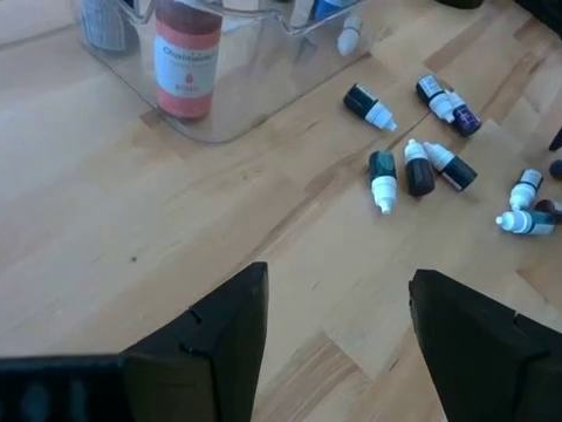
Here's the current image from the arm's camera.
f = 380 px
viewer distance to the point at column 559, row 102:
410 millimetres.
the point at column 240, row 141 camera depth:
268 millimetres.
distance camera to the point at column 157, row 36:
215 millimetres.
nearer of the point at column 383, row 381 and the point at column 137, row 117:
The point at column 383, row 381.
nearer the camera, the point at column 402, row 371 or the point at column 242, row 394:
The point at column 242, row 394.
the point at column 137, row 117 / the point at column 157, row 36 distance:
60 millimetres.
distance between the point at column 402, row 371 and the point at column 383, row 381:
14 millimetres.
